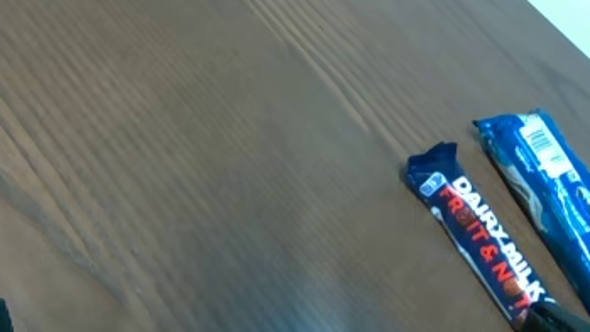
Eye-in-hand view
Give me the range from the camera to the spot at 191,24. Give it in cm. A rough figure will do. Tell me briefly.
Roughly 31cm from the viewpoint.
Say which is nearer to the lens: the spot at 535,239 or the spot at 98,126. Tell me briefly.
The spot at 98,126 is closer to the camera.
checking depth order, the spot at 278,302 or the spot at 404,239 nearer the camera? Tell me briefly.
The nearer one is the spot at 278,302.
